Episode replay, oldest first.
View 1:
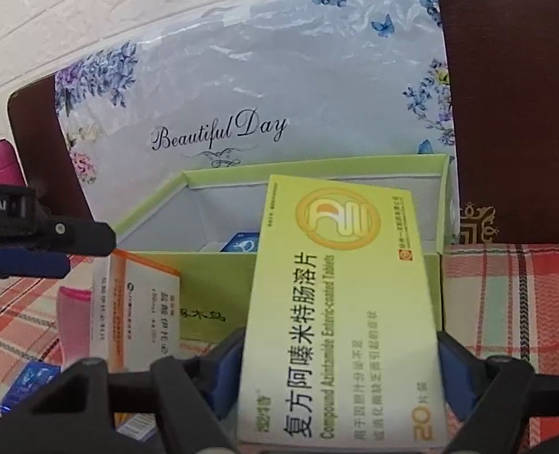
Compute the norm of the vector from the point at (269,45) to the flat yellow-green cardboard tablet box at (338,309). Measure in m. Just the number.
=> 0.315
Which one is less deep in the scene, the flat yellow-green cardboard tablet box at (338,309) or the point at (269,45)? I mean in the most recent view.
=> flat yellow-green cardboard tablet box at (338,309)
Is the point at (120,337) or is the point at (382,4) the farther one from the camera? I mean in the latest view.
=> point at (382,4)
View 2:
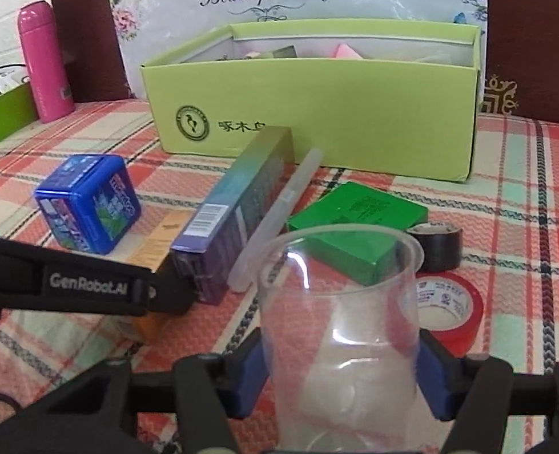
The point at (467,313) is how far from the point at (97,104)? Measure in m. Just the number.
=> 0.621
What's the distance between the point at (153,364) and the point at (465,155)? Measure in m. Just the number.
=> 0.241
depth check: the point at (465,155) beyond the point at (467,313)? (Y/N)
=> Y.
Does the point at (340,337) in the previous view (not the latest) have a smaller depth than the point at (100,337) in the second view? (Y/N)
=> Y.
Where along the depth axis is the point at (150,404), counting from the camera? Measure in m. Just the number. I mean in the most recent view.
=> 0.086
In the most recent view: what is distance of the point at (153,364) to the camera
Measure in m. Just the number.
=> 0.202
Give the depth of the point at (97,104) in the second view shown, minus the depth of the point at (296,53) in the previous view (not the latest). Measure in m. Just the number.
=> 0.245
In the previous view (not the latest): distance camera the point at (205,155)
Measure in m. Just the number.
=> 0.460
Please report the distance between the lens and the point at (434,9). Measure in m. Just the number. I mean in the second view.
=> 0.366
